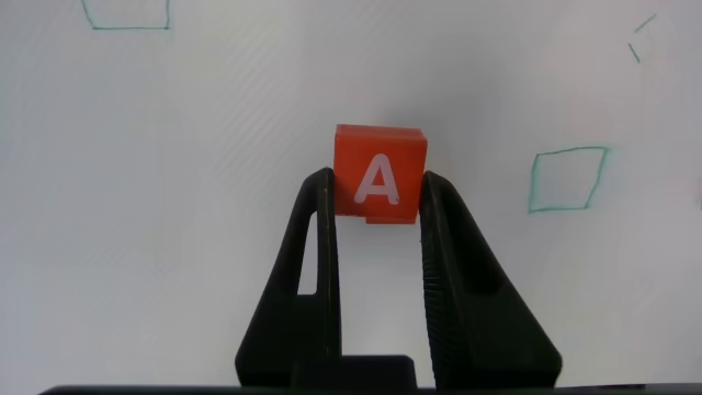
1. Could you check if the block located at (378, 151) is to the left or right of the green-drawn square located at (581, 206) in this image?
left
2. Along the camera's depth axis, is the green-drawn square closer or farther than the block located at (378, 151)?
farther
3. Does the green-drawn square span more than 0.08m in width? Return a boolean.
false
